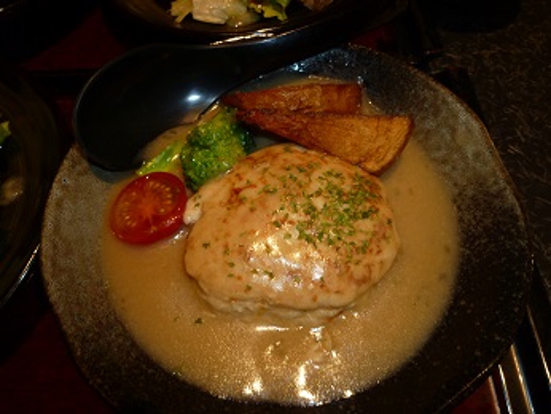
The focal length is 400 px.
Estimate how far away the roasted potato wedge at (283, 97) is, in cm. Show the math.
Opposite edges: (223, 98), (362, 97)
Real size: about 8.2 cm
Size in pixels = sqrt((362 - 223)^2 + (98 - 97)^2) = 139 px
Depth = focal length * real size / size in pixels = 400 * 8.2 / 139 = 23.6 cm
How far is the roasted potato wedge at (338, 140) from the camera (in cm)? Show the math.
Opposite edges: (237, 116), (412, 124)
Real size: about 9.8 cm
Size in pixels = sqrt((412 - 237)^2 + (124 - 116)^2) = 175 px
Depth = focal length * real size / size in pixels = 400 * 9.8 / 175 = 22.4 cm
